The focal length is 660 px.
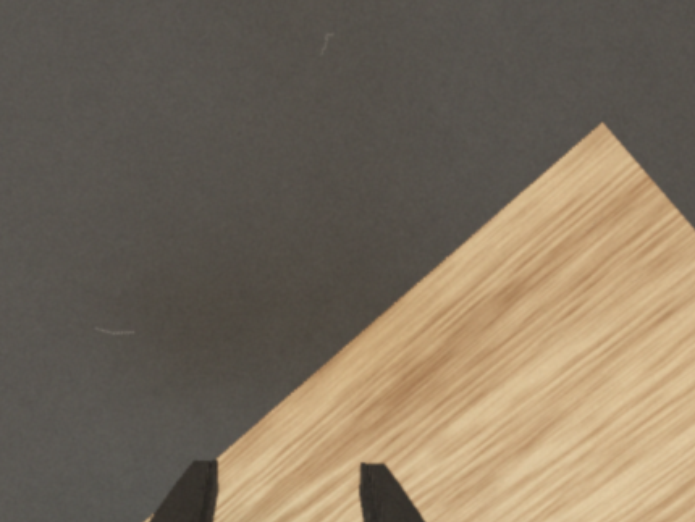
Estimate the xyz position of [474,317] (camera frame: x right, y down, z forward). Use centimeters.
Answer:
(4.9, 2.2, 26.3)

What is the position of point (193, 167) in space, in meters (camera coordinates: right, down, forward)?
(-0.058, -0.035, 0.240)

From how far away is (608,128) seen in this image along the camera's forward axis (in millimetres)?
246

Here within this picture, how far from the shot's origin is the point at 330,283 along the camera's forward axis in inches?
10.10

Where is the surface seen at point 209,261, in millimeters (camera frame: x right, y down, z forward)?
(-54, 0, 251)

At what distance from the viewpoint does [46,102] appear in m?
0.229

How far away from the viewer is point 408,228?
25.2cm

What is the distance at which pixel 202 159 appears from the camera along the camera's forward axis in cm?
23.9

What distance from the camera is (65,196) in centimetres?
24.0

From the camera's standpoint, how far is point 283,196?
0.805ft

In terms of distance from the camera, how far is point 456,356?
268mm

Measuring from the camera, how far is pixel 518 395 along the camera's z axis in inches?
10.80

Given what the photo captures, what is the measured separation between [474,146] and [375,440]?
126 millimetres
